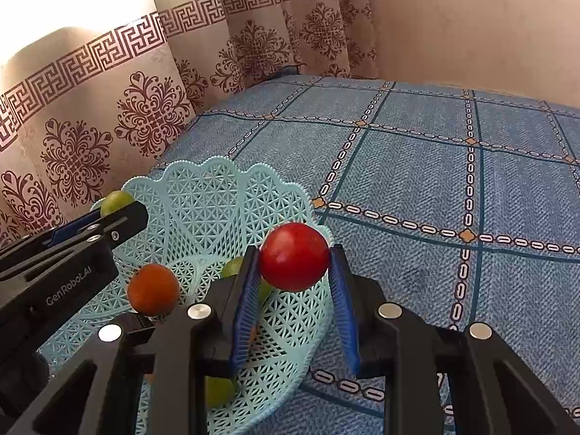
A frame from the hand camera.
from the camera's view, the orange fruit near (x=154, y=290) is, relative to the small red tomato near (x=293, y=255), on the left.
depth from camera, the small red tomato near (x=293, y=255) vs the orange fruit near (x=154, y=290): closer
